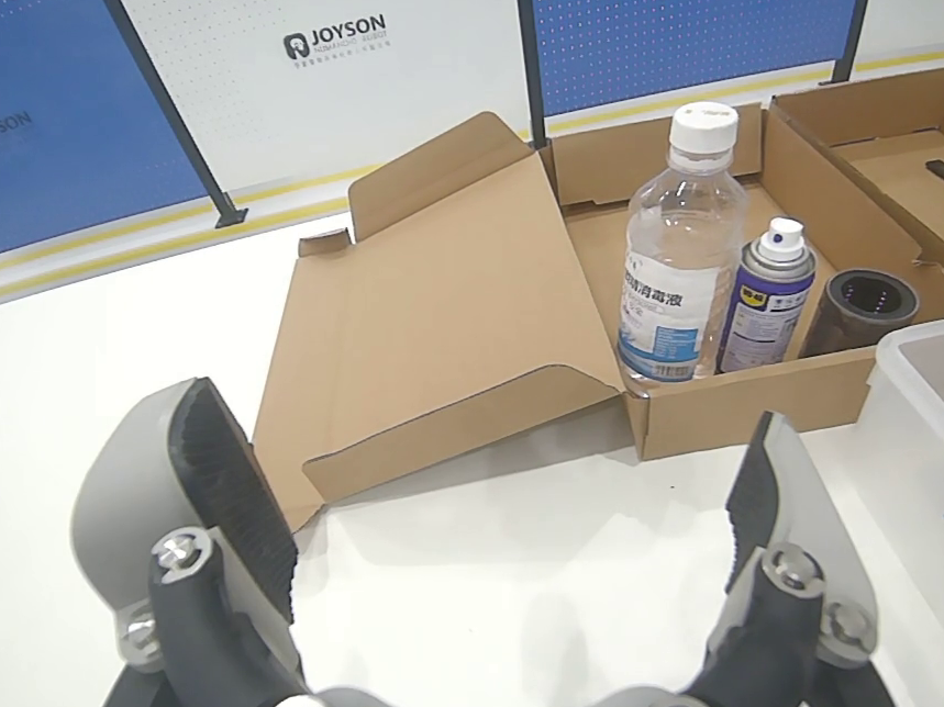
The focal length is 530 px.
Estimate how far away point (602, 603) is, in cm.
28.4
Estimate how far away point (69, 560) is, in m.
0.35
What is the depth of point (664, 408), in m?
0.30
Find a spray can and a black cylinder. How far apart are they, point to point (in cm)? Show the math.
Spray can: pixel (778, 265), depth ≈ 29.5 cm
Black cylinder: pixel (861, 304), depth ≈ 31.7 cm
Gap across the image ≈ 6.7 cm
Depth gap = 31.7 - 29.5 = 2.2 cm
Distance = √(gap across the image² + depth gap²) = √(6.7² + 2.2²) = 7.1 cm
